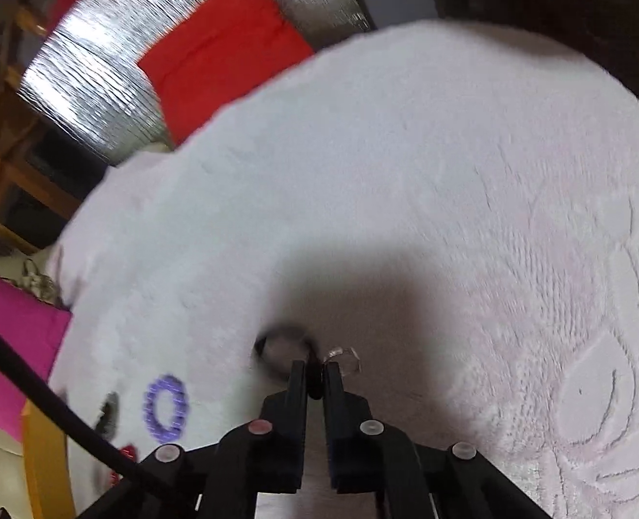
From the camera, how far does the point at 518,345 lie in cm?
10.6

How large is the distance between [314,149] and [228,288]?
139 millimetres

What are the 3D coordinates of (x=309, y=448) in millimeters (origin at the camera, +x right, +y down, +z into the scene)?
(-4, 91, 124)

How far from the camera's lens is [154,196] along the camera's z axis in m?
0.450

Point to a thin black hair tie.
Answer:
(284, 352)

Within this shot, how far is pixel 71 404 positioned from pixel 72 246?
1.341ft

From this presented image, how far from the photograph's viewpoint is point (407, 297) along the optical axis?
14.4 centimetres

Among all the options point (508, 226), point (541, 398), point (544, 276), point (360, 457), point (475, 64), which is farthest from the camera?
point (475, 64)

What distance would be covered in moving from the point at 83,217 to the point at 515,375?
0.798m

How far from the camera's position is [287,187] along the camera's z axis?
0.783 ft

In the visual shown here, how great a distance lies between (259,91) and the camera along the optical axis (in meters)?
0.449

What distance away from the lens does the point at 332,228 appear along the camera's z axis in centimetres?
19.2

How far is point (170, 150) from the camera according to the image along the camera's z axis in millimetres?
623

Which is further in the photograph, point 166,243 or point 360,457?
point 166,243

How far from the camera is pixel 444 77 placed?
228mm

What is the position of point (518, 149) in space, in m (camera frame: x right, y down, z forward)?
(0.129, -0.076, 0.155)

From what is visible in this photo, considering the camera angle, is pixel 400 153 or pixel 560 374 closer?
pixel 560 374

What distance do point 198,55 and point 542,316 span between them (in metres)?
0.782
